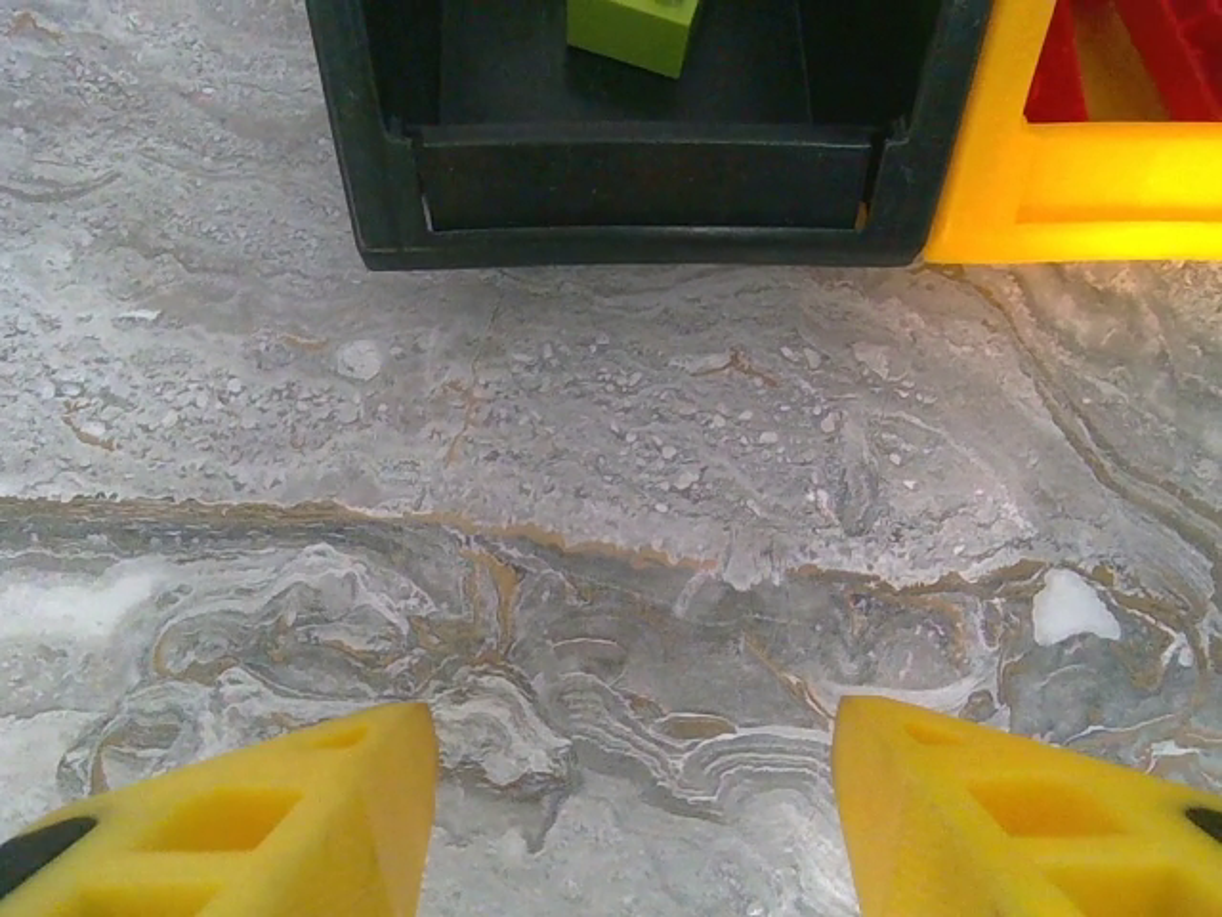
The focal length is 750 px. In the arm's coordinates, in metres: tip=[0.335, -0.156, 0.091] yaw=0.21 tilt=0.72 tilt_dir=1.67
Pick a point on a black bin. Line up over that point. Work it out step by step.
Black bin: pixel (650, 182)
Where the gripper would land: (599, 709)
Gap right in the picture ~ 0.008 m
Gap up in the picture ~ 0.104 m
Picture right, in the arm's axes = (cos(yaw), sin(yaw)) = (cos(0.21), sin(0.21)) = (0.978, 0.208)
Picture up, in the arm's axes = (-sin(yaw), cos(yaw)) = (-0.208, 0.978)
Move = gap right * picture right + gap up * picture up = 0.008 * (0.978, 0.208) + 0.104 * (-0.208, 0.978) = (-0.014, 0.103) m
Goal = tip + move = (0.335, -0.156) + (-0.014, 0.103) = (0.321, -0.053) m
Length of the move = sqrt((-0.014)**2 + 0.103**2) = 0.104 m
Lined up to begin with (within 0.02 m)? 0.104 >= 0.02, so no
